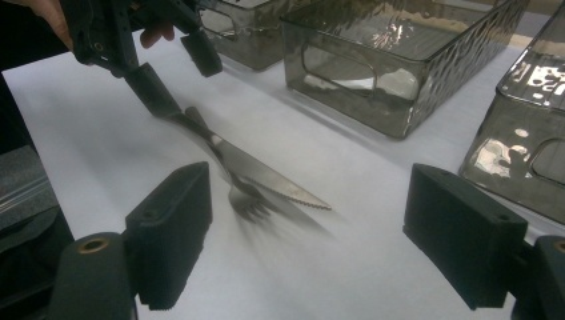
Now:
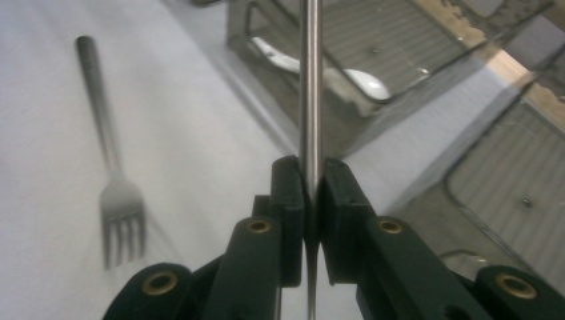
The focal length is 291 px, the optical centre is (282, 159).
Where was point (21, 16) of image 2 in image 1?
hidden
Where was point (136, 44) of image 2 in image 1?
[224, 103]
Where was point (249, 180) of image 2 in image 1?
[338, 165]
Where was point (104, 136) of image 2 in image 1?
[220, 160]
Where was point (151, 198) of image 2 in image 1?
[266, 191]
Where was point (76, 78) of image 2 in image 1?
[191, 131]
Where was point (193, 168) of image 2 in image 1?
[291, 166]
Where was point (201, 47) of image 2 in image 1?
[270, 93]
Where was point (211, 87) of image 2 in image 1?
[285, 114]
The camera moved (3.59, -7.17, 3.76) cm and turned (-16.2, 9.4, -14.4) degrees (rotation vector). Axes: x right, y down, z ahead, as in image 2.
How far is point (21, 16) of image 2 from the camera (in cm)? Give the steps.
Match in image 1: hidden, so can't triangulate
Estimated depth ~ 22.7 cm
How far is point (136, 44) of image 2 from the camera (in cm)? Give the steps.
Match in image 1: (224, 103)
Lens distortion: small
Corrected for the turn = (224, 103) rotated by (16.2, -9.4, 14.4) degrees = (193, -16)
Disparity in y = -16 - 44 = -60 px
Pixels from centre = -16 - 159 = -175 px
Depth = (focal length * move down - pixels from centre * move ahead) / disparity = (291 * (-7.17) - (-175) * 3.76) / (-60) = (-2086.47 - (-658)) / (-60) = -1428.47 / (-60) = 23.8 cm
